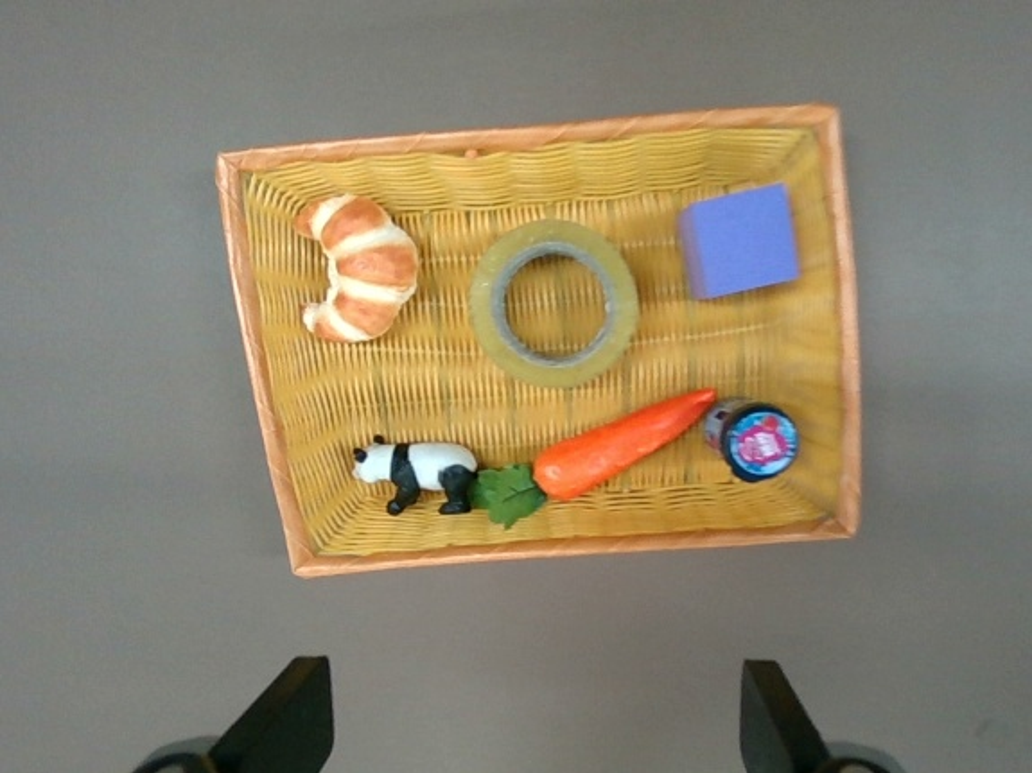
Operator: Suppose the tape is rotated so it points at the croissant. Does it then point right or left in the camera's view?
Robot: left
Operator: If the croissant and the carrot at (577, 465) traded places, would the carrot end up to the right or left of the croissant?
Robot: left
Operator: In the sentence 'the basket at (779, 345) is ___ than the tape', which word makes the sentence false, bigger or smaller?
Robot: smaller
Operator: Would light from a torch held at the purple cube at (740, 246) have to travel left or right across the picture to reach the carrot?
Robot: left
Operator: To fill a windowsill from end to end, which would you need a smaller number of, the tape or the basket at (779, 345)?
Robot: the basket
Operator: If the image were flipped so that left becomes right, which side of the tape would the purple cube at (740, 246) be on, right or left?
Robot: left
